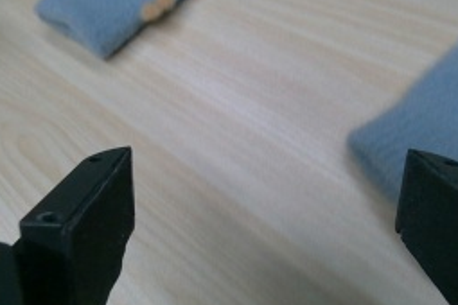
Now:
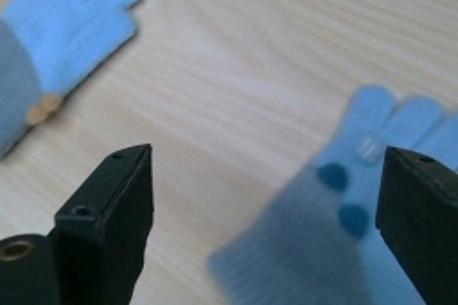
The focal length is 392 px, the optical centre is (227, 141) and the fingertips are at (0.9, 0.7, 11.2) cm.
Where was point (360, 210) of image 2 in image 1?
out of view
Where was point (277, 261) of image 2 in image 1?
[436, 132]
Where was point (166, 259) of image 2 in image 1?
[293, 147]
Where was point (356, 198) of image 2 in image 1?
out of view
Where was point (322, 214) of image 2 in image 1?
out of view
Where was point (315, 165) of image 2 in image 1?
out of view
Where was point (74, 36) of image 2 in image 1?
out of view
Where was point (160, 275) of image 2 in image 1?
[289, 162]
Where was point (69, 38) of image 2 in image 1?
out of view
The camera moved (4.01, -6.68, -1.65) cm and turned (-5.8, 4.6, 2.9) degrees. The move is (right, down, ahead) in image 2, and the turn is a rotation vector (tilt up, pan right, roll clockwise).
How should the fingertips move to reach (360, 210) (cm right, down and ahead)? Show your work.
Same point in image 1: out of view, so can't triangulate
Depth ≈ 15.4 cm
Right of the camera = (x − centre x) × depth / focal length = (360 − 227) × 15.4 / 392 = 5.2 cm
Down from the camera = (y − centre y) × depth / focal length = (210 − 141) × 15.4 / 392 = 2.7 cm
Offset = (right, down, depth) − fingertips = (5.2, 2.7, 15.4) − (0.9, 0.7, 11.2) = (4.3, 2.0, 4.2) cm
Between the fingers? no
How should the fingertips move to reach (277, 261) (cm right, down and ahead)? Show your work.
Same point in image 1: (436, 132)
Lens distortion: small
Without the rotation = (436, 132) rotated by (5.8, -4.6, -2.9) degrees = (397, 84)
Parallax in y = 84 − 261 = -177 px
Pixels from centre = 84 − 141 = -57 px
Depth = (focal length × move down − pixels from centre × move ahead) / parallax = (392 × (-6.68) − (-57) × (-1.65)) / (-177) = (-2618.56 − 94.05) / (-177) = -2712.61 / (-177) = 15.3 cm
Right of the camera = (x − centre x) × depth / focal length = (277 − 227) × 15.3 / 392 = 2.0 cm
Down from the camera = (y − centre y) × depth / focal length = (261 − 141) × 15.3 / 392 = 4.7 cm
Offset = (right, down, depth) − fingertips = (2.0, 4.7, 15.3) − (0.9, 0.7, 11.2) = (1.1, 4.0, 4.1) cm
Between the fingers? no
